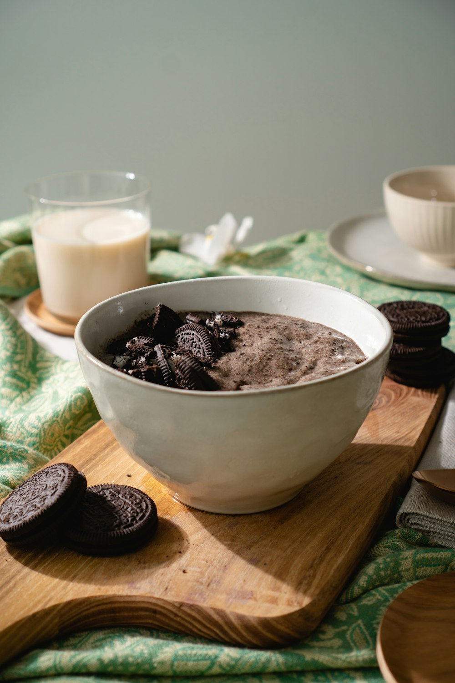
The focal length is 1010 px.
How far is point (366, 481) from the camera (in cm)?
47.5
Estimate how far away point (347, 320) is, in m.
0.49
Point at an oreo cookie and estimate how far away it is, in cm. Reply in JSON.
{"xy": [112, 521], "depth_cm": 42.6}
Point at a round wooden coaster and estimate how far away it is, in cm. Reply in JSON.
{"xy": [46, 316], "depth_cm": 74.5}
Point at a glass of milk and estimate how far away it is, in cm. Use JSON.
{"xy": [89, 237], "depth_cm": 72.5}
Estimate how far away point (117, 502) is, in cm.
43.9
